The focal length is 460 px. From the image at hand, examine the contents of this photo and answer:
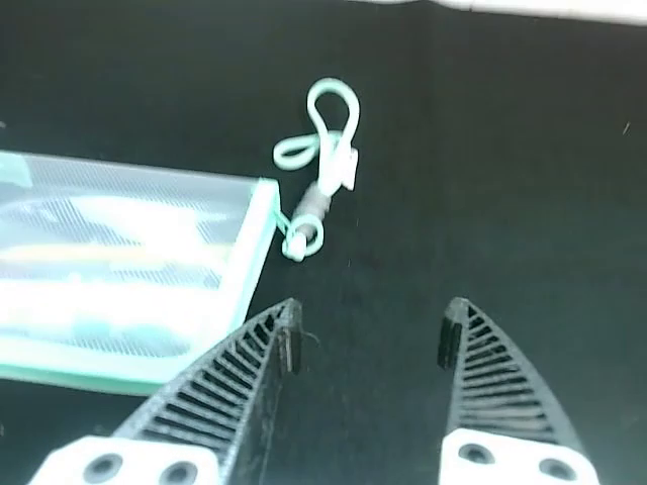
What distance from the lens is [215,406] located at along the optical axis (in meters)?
0.091

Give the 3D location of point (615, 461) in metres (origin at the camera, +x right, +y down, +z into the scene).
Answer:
(0.145, 0.111, 0.224)

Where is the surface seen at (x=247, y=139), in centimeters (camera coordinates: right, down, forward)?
(-5.4, -7.1, 33.9)

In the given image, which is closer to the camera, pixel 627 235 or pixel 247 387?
pixel 247 387

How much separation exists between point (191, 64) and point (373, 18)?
17.3 cm

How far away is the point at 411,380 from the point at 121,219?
0.660ft

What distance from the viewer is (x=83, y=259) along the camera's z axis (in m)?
0.273

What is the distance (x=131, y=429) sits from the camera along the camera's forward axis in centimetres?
8.3

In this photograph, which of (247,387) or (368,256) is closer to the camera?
(247,387)

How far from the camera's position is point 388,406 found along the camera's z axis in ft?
0.775

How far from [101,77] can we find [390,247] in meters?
0.271

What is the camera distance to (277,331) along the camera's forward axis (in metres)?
0.120

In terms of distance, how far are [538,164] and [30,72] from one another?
0.403 meters

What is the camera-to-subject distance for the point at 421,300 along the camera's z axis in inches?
10.63

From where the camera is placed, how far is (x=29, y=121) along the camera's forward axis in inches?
13.40

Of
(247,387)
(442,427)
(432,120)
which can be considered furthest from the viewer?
(432,120)

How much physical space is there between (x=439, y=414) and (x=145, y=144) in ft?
0.861

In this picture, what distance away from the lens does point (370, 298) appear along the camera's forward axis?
10.63 inches

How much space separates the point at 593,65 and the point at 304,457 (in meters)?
0.402

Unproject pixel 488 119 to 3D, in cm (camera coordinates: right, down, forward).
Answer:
(13.1, -9.1, 36.0)

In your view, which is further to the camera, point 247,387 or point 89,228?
point 89,228

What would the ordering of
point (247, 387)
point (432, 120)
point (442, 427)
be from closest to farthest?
1. point (247, 387)
2. point (442, 427)
3. point (432, 120)

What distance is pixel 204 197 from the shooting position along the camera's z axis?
0.303 metres
